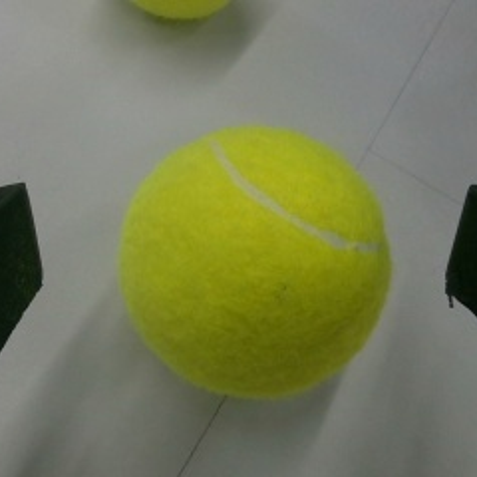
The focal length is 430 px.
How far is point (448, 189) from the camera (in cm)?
17.1
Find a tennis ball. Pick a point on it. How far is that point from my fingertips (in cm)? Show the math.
Where the fingertips would meet: pixel (235, 219), depth ≈ 10.8 cm
Tennis ball: pixel (255, 269), depth ≈ 7.8 cm
Ahead = object depth − fingertip depth = 7.8 − 10.8 = -3.0 cm
Right of the fingertips ≈ 0.2 cm
Down from the fingertips ≈ 1.0 cm
Distance = √(ahead² + right² + down²) = √((-3.0)² + 0.2² + 1.0²) = 3.2 cm
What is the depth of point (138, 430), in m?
0.12
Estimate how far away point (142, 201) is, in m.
0.09
